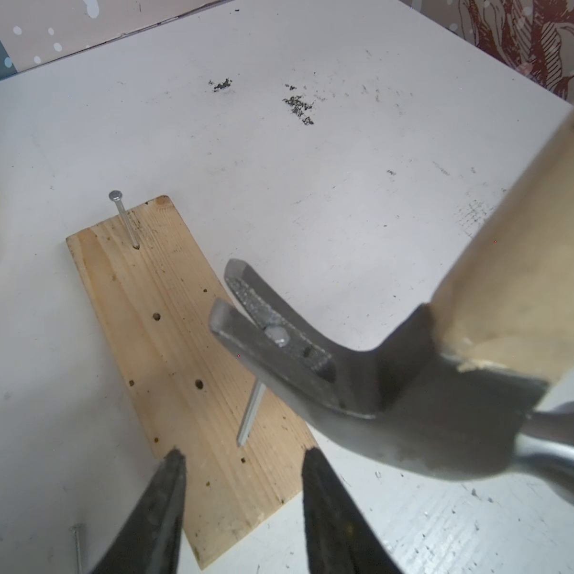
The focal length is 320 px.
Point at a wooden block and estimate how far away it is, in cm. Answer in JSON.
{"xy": [153, 288], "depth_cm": 21.2}
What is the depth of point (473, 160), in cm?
33.9
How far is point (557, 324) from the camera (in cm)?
6.3
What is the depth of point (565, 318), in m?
0.062
